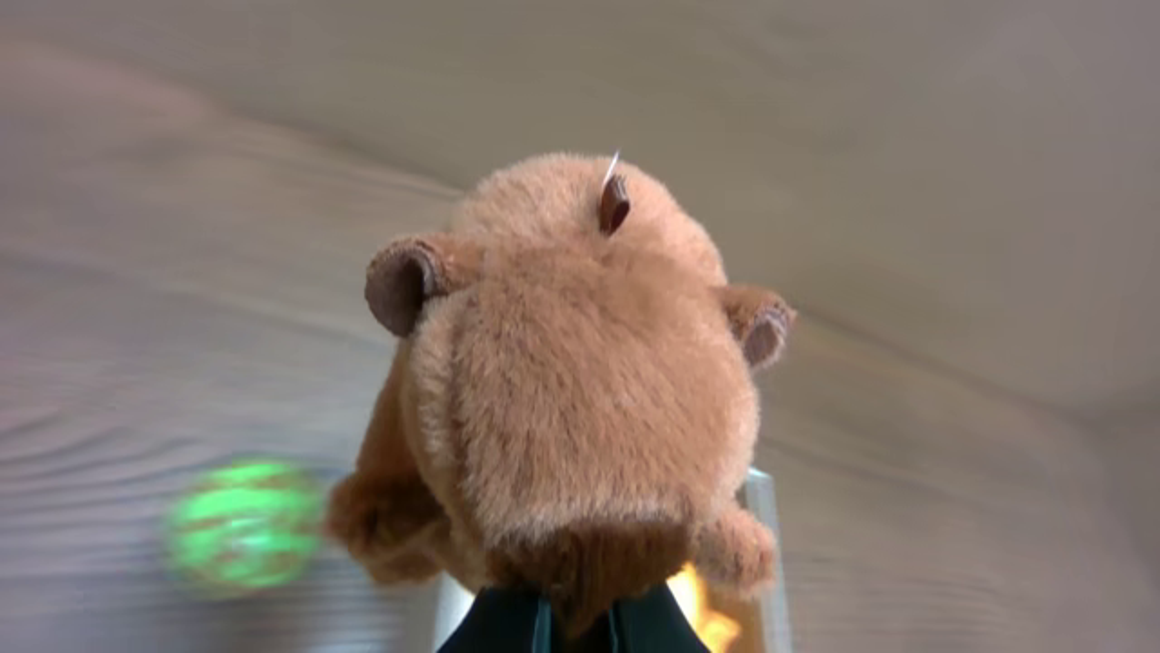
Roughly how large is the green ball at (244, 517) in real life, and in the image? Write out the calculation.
Real size ≈ 6.0 cm
Endpoints: (244, 461), (244, 592)
Apparent size = 592 - 461 = 131 px
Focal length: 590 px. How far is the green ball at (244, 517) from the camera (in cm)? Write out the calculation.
Depth = focal length * real size / apparent size = 590 * 6.0 / 131 = 27.0 cm
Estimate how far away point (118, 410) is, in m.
0.319
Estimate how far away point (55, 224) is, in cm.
34.7
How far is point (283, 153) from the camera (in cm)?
43.9
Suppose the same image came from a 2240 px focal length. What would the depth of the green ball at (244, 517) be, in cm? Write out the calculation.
Depth = focal length * real size / apparent size = 2240 * 6.0 / 131 = 102.6 cm
